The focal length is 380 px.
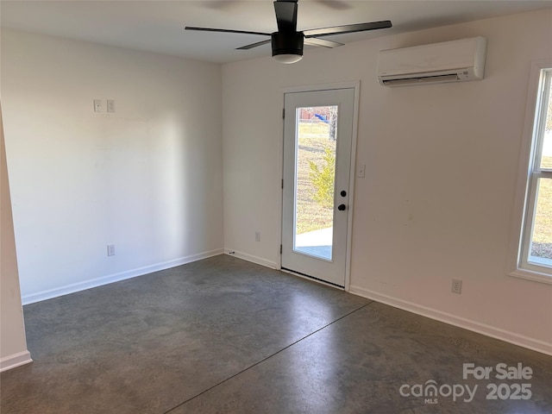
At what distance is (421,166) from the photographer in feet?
10.6

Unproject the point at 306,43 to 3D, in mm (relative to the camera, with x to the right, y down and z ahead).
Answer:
(201, -1071, 2506)

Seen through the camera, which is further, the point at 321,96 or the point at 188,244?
the point at 188,244

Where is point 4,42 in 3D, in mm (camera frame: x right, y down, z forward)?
(-2241, -1357, 3160)

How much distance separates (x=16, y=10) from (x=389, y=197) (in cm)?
324

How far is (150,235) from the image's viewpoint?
4363mm

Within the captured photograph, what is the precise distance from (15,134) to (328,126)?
281 centimetres

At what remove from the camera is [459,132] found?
3.01 metres

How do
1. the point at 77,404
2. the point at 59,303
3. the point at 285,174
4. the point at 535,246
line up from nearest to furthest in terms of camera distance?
1. the point at 77,404
2. the point at 535,246
3. the point at 59,303
4. the point at 285,174

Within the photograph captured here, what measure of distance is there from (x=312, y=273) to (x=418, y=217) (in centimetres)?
138

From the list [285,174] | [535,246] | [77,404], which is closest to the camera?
[77,404]

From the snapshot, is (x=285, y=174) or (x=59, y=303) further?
(x=285, y=174)

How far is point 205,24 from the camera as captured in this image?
299 centimetres

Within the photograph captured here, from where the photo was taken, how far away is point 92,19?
2.89 meters

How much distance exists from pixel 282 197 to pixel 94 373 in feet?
8.36

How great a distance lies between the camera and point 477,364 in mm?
2668

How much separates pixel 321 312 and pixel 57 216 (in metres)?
2.62

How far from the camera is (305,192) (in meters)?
4.15

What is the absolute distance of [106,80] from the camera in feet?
12.4

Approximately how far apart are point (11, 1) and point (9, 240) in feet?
5.15

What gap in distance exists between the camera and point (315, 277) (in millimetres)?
4188

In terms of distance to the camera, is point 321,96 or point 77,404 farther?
point 321,96

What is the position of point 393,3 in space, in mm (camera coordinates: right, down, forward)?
(767, -1323, 2492)
